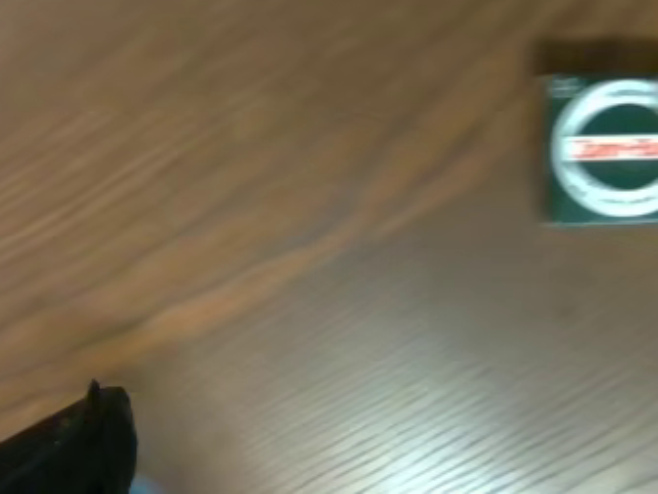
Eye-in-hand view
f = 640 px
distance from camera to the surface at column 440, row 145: 11.1 inches.
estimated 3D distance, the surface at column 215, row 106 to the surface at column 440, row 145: 4.2 inches.
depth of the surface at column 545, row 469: 11.6 inches.
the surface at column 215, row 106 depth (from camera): 11.8 inches.
